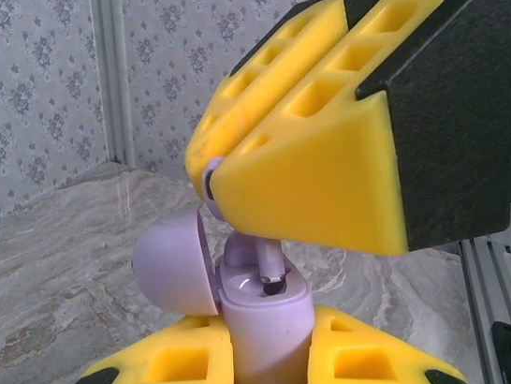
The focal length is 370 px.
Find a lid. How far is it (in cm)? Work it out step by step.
Pixel: (171, 262)
Opposite edges: (162, 219), (183, 314)
Apparent size = sqrt((183 - 162)^2 + (314 - 219)^2) = 97 px
Physical size ≈ 2.1 cm
Depth = focal length * physical size / apparent size = 370 * 2.1 / 97 = 8.0 cm
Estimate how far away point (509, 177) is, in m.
0.080
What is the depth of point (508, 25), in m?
0.065
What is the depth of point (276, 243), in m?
0.083
